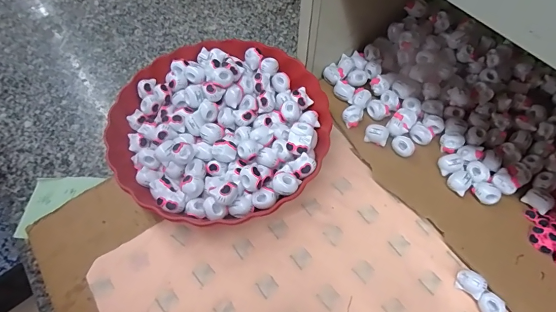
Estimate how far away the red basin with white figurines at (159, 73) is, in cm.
41.4
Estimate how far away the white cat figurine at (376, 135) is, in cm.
41.5
